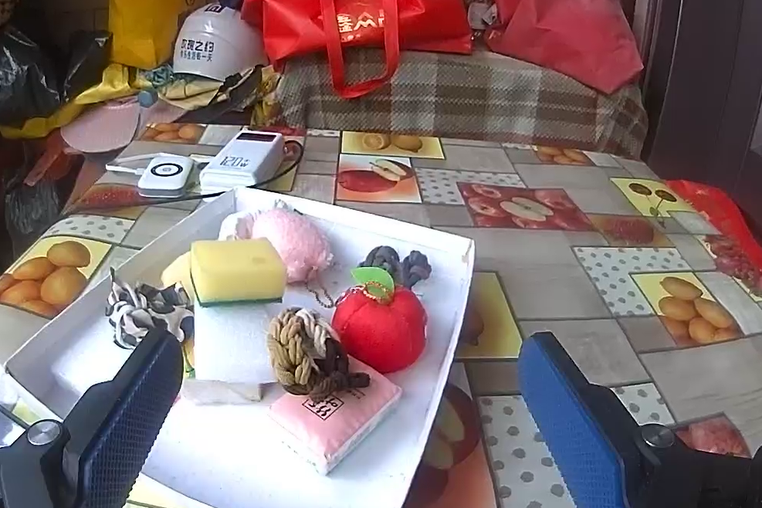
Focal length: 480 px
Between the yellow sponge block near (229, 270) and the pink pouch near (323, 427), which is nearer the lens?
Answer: pink pouch
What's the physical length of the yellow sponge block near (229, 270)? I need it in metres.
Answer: 0.059
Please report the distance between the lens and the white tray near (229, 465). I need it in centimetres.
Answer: 23.9
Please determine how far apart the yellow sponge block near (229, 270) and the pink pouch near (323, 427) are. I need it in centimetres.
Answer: 11.1
